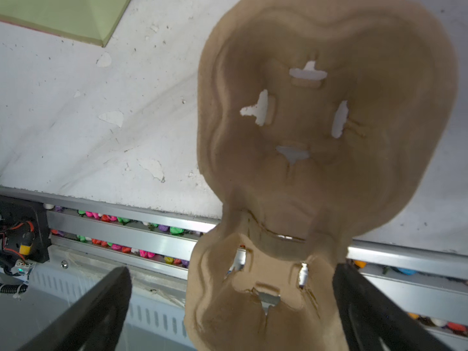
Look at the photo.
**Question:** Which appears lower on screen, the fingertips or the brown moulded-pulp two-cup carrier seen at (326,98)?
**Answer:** the fingertips

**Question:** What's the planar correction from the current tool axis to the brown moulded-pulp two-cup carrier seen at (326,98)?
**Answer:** 5.7 cm to the right and 5.7 cm up

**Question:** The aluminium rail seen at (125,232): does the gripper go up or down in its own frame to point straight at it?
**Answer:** down

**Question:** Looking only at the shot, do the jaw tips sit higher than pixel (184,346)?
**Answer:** yes

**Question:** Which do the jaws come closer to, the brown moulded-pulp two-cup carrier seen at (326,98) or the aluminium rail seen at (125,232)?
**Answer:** brown moulded-pulp two-cup carrier

